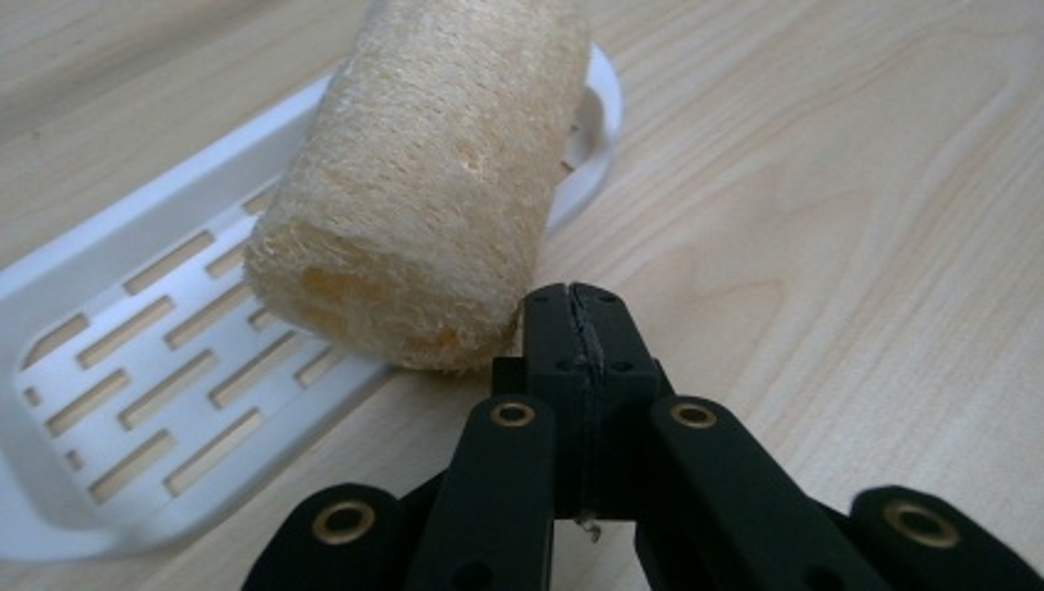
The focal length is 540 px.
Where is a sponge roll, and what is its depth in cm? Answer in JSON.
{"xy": [419, 185], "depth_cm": 9.1}
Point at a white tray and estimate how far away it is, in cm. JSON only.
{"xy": [148, 370], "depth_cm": 11.6}
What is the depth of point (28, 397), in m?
0.112
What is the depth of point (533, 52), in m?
0.106
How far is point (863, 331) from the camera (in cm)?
13.0
